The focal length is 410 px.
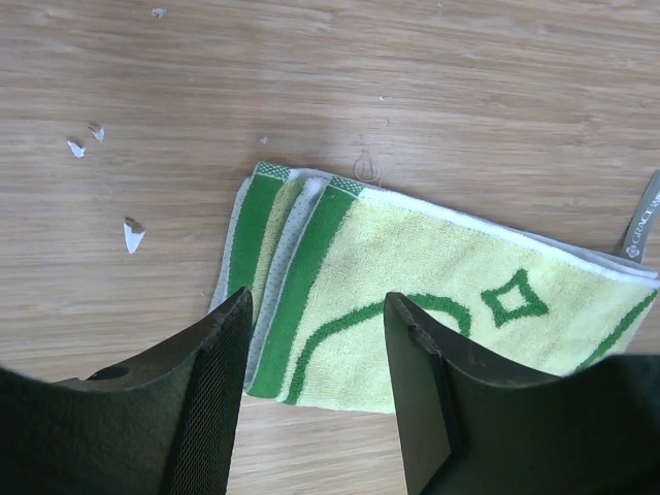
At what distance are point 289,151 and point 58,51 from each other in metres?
0.094

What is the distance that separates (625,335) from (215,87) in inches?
11.15

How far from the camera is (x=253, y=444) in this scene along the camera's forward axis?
241mm

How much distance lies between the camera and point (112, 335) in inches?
7.65

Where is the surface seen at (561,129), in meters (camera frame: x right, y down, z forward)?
(0.122, -0.064, 0.213)

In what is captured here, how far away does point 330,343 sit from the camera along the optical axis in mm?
215

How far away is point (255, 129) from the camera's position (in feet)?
0.577

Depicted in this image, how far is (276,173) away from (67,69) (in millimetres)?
88

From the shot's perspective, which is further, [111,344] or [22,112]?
[111,344]

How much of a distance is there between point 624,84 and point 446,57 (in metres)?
0.106

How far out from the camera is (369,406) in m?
0.238

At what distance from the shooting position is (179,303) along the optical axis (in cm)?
19.7

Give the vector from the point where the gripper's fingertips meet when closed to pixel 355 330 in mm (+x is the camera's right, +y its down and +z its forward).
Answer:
(16, 25, 67)

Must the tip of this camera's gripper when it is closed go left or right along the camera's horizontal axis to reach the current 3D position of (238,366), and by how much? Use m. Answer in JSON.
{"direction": "left", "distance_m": 0.024}

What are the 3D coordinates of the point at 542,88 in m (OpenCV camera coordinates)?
(0.107, -0.081, 0.202)

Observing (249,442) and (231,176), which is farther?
(249,442)

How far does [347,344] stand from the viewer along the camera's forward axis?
21.8 cm

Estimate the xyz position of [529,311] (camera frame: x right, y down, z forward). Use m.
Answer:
(0.118, 0.037, 0.239)

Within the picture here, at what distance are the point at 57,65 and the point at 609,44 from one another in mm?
251

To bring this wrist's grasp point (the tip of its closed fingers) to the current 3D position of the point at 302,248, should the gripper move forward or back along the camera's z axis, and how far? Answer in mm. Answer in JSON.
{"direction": "forward", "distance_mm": 42}

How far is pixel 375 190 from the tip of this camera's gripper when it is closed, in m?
0.067

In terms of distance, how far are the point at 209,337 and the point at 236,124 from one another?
10.7 cm

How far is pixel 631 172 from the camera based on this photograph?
23.5 cm

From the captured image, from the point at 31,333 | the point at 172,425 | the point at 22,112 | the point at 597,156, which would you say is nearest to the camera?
the point at 172,425

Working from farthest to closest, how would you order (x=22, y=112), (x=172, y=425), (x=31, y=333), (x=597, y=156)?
1. (x=597, y=156)
2. (x=31, y=333)
3. (x=22, y=112)
4. (x=172, y=425)

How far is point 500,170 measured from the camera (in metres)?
0.213
